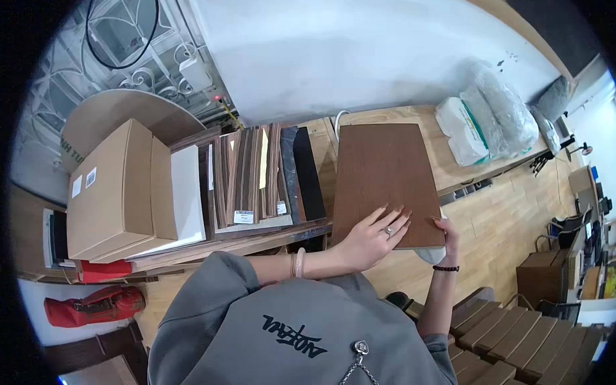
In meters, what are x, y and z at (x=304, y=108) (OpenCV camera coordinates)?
(-0.013, -0.238, 0.544)

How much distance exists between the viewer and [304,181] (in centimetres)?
44.6

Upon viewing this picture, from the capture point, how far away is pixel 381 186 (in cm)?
40.5

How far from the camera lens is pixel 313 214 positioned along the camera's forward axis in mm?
427

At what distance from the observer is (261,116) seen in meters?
0.538

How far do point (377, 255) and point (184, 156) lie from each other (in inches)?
16.45

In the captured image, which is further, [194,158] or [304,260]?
[194,158]

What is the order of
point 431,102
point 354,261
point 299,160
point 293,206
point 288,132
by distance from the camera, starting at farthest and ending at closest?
point 431,102 → point 299,160 → point 288,132 → point 293,206 → point 354,261

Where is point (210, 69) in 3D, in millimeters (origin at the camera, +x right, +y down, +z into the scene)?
(-238, -296, 387)

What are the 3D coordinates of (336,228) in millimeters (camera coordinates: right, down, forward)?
(55, 71, 396)

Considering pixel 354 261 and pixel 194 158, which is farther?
pixel 194 158

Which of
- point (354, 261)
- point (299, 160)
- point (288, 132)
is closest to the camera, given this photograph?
point (354, 261)

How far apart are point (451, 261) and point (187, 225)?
52.8cm

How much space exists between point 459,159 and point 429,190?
0.289 meters

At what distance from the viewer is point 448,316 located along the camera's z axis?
0.964ft

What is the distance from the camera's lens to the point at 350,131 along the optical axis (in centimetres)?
51.5

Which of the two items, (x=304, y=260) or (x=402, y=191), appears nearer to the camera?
(x=304, y=260)

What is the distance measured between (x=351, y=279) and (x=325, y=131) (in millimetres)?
396

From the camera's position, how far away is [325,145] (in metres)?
0.555

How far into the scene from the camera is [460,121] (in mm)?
473

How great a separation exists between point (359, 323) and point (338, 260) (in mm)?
118

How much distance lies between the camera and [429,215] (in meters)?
0.343

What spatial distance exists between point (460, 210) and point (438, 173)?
4.505 ft
